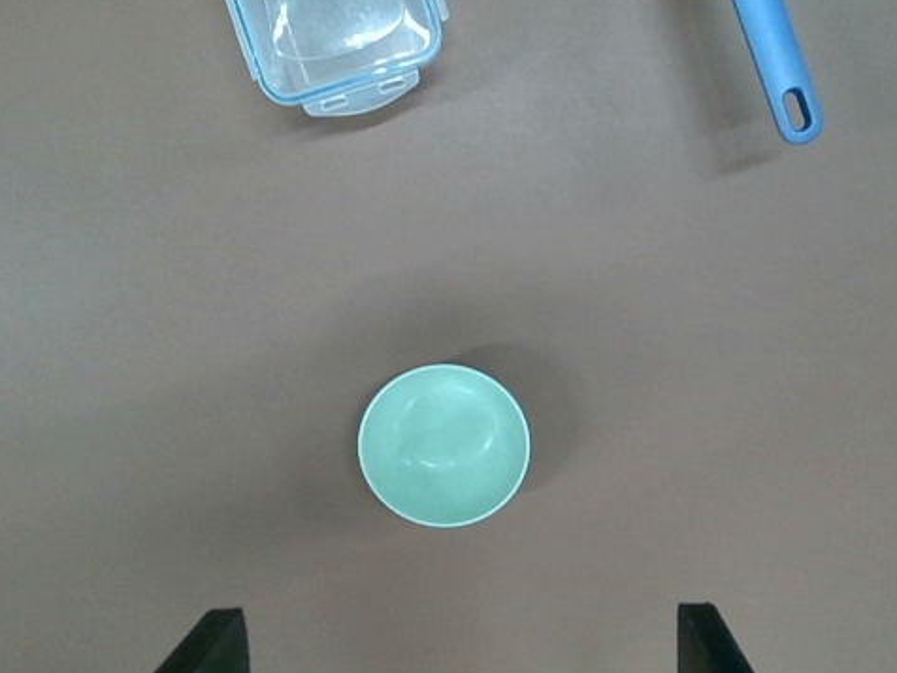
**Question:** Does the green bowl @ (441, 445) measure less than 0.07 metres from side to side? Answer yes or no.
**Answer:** no

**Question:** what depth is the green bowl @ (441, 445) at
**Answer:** around 24.3 inches

